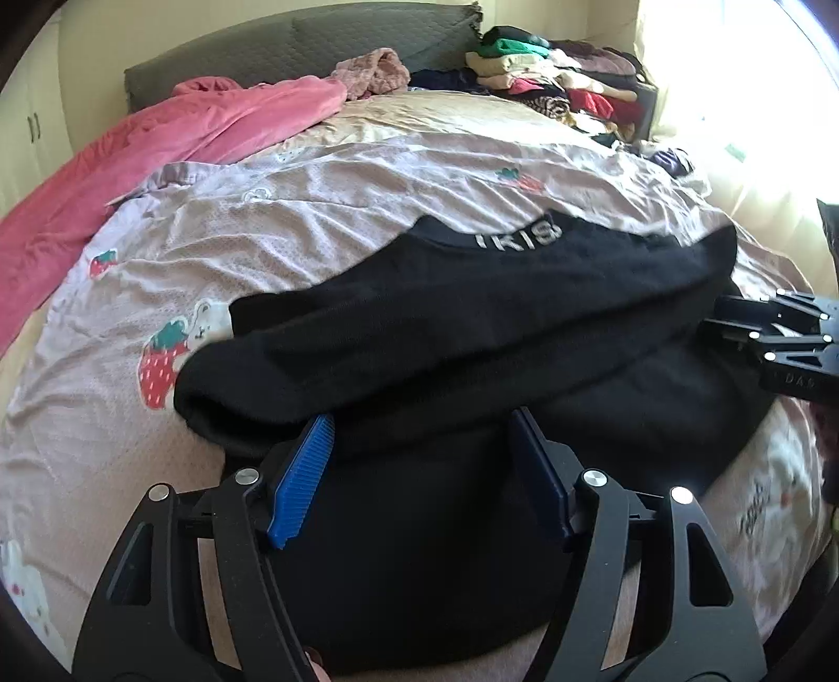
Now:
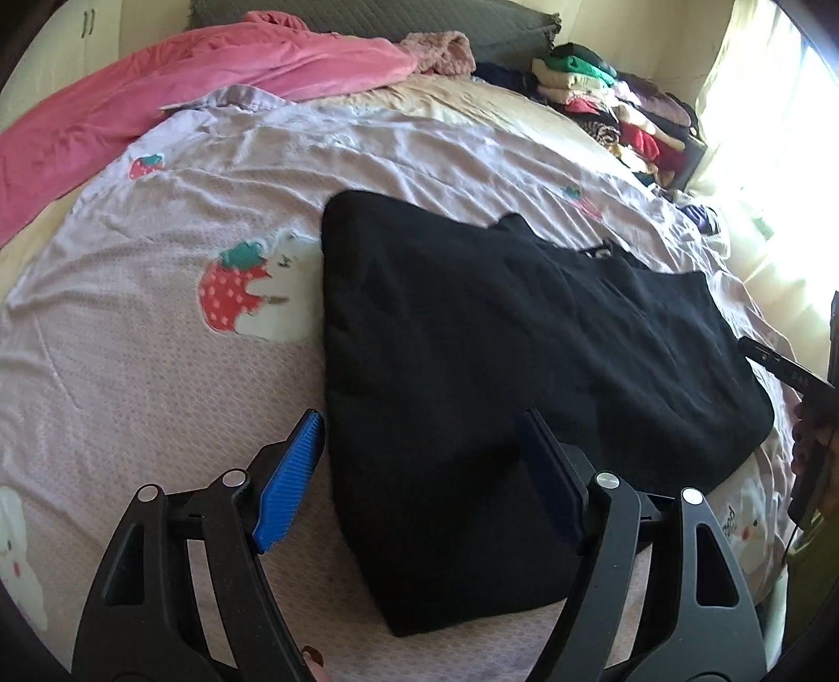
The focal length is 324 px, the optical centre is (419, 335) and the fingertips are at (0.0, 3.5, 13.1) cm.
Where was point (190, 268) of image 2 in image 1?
[132, 357]
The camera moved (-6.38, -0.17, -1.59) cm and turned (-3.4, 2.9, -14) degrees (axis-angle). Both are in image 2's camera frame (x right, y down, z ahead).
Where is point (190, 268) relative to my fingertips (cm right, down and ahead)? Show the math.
Same point in image 1: (132, 357)
Lens distortion: too large to triangulate
Depth ~ 17.0 cm
Right of the camera ~ -15.0 cm
Down from the camera ~ -4.3 cm
Offset = (right, down, depth) - fingertips = (-15.0, -4.3, 17.0) - (0.0, 3.5, 13.1) = (-15.0, -7.8, 3.9) cm
Between the fingers? no
